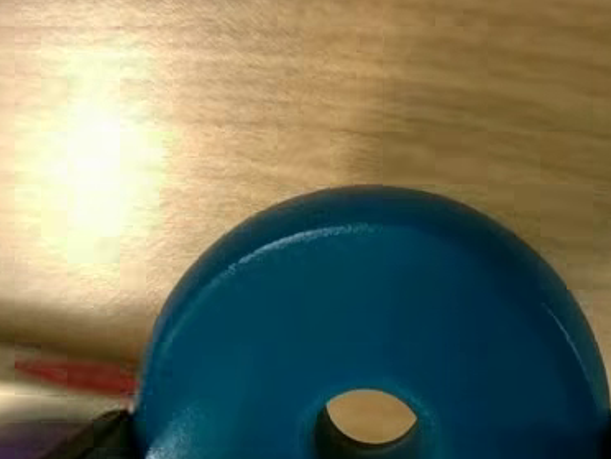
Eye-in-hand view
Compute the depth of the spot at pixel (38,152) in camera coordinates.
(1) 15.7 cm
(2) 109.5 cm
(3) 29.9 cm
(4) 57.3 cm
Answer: 1
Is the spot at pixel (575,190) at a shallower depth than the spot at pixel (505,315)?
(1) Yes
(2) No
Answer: 2
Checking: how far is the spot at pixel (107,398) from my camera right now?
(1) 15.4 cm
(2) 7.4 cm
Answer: 1
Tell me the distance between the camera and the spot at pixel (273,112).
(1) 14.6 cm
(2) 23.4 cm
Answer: 1
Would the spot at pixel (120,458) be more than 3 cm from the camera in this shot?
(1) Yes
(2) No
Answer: 1
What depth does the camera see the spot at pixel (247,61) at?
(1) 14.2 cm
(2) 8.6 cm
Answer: 1
